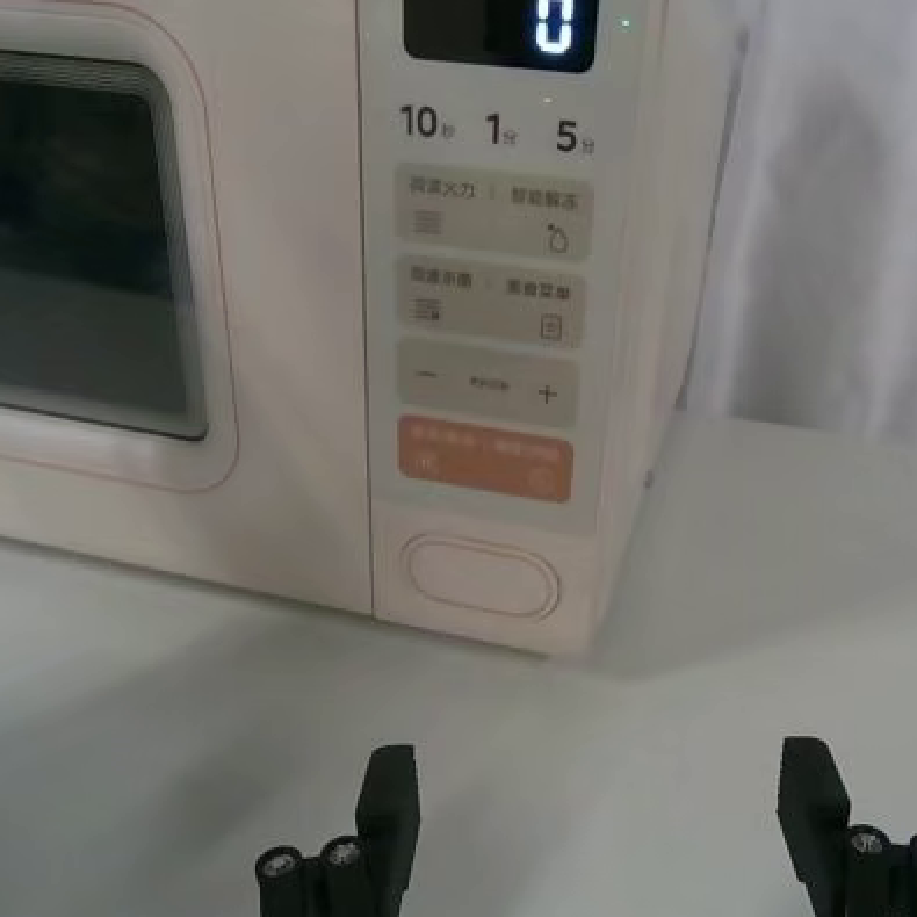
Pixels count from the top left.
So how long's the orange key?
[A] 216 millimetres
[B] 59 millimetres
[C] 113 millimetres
[B] 59 millimetres
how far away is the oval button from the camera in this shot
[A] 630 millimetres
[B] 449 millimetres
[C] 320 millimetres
[C] 320 millimetres
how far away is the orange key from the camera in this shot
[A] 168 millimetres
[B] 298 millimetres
[B] 298 millimetres
